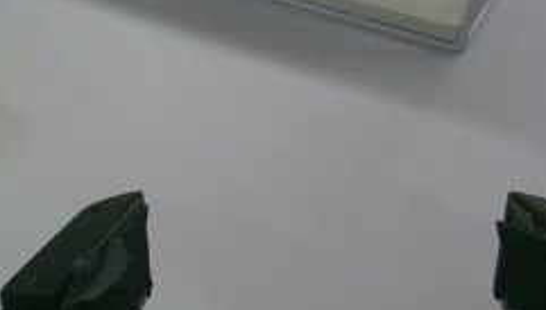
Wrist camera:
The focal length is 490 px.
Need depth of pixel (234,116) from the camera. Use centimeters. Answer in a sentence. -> Pixel (234,116) appears at a camera distance of 25.5 cm.
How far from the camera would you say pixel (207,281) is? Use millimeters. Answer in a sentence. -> From the viewpoint of this photo, pixel (207,281) is 203 mm away.
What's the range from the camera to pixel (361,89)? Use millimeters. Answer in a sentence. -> Pixel (361,89) lies at roughly 254 mm from the camera.
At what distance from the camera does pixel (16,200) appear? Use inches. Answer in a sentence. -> Pixel (16,200) lies at roughly 9.6 in from the camera.
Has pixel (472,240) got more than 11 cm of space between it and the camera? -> yes
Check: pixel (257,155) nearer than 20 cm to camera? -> no
